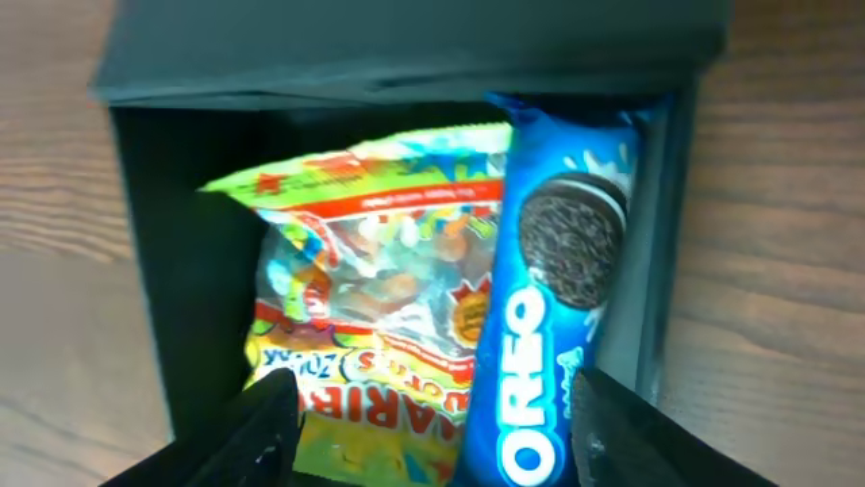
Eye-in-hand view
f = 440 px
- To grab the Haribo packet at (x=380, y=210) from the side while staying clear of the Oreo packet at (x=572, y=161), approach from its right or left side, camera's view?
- left
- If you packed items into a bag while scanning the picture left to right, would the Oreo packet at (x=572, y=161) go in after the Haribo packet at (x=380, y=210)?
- yes
